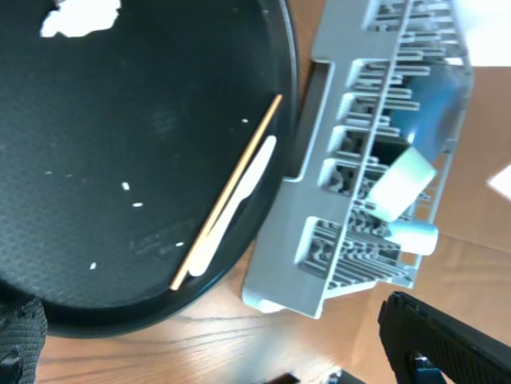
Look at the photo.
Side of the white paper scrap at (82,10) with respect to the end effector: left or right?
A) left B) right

A

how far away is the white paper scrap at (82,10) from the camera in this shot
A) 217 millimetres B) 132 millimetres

A

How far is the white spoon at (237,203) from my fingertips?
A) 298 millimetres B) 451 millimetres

A

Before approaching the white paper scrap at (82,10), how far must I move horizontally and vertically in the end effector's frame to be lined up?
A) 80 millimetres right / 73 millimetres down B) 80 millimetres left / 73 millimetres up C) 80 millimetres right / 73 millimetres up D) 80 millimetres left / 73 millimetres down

B

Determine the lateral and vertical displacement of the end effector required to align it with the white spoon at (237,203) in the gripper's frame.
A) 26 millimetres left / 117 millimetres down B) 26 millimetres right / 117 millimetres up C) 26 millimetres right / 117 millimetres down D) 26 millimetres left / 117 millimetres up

C

